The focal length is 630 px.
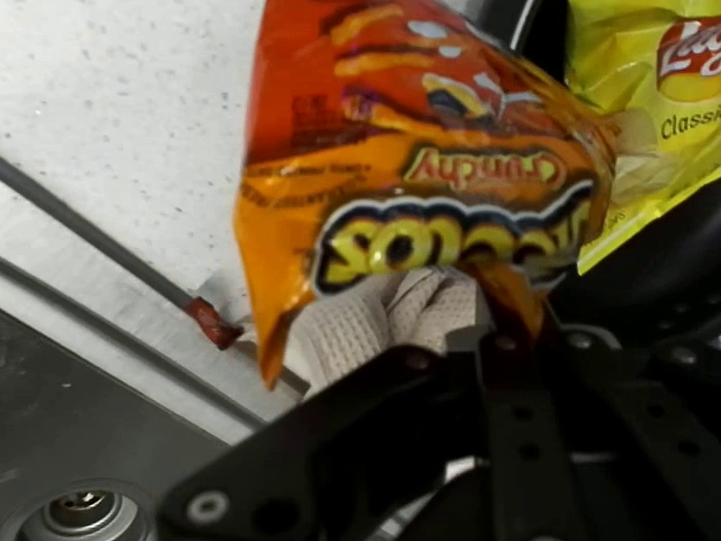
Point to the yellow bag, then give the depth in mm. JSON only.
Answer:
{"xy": [658, 73], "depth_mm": 271}

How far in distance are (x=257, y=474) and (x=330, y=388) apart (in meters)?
0.024

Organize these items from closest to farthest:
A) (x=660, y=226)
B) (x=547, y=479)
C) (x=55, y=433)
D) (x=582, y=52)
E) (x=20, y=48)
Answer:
(x=547, y=479) → (x=20, y=48) → (x=582, y=52) → (x=660, y=226) → (x=55, y=433)

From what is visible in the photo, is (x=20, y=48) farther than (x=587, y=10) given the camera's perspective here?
No

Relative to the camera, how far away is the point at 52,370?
41.7 cm

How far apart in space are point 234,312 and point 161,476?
0.804 ft

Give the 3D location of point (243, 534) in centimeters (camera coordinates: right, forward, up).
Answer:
(-1.5, 8.3, -3.4)

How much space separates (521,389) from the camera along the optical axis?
0.335 ft

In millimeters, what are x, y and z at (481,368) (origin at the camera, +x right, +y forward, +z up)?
(22, 116, -18)

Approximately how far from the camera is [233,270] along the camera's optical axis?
29.3 cm

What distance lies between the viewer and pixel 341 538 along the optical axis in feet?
0.340

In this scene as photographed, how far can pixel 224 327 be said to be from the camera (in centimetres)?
28.8

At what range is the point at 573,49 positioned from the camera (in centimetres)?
27.3

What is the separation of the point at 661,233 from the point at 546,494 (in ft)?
1.162

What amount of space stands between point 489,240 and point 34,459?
418 mm

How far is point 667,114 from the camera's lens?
11.24 inches

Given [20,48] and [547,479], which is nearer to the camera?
[547,479]

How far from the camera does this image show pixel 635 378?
0.362 feet
